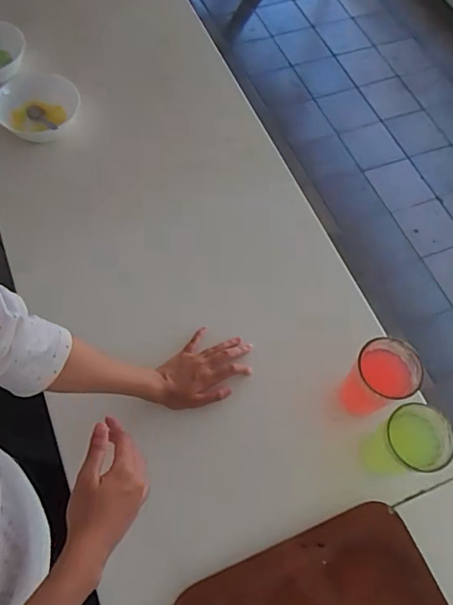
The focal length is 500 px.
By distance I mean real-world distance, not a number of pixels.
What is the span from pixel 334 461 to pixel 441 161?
1.531 metres

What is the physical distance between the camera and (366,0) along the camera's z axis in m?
2.233

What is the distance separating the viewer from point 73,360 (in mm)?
520

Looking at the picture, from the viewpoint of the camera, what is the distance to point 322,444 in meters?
0.701

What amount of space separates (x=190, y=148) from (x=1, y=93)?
1.100 feet

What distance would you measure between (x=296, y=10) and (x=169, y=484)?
7.130ft

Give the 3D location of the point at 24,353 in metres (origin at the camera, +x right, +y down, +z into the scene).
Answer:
(-0.170, 0.043, 0.416)

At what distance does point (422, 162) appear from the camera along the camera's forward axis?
6.136 ft

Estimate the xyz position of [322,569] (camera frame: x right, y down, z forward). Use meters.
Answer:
(0.117, 0.326, 0.613)

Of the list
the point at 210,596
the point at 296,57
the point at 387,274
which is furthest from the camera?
the point at 296,57

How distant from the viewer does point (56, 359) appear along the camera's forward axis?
0.470 metres

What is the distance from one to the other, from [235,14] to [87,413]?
2.103 m

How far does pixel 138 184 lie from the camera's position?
37.63 inches

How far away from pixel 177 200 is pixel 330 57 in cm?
153.1

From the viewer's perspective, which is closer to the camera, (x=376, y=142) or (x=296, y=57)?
(x=376, y=142)

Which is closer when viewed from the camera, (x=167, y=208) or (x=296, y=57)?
(x=167, y=208)

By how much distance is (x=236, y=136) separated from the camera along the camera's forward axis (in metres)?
0.915

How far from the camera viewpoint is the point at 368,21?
2.214 m

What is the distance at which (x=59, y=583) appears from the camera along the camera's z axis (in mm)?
413

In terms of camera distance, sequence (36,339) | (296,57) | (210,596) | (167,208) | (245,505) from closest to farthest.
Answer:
(36,339) < (210,596) < (245,505) < (167,208) < (296,57)

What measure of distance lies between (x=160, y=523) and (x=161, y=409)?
15.4 centimetres

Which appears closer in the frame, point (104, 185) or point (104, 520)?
point (104, 520)

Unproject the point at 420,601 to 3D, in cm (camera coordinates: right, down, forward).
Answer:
(22.5, 34.8, 58.7)
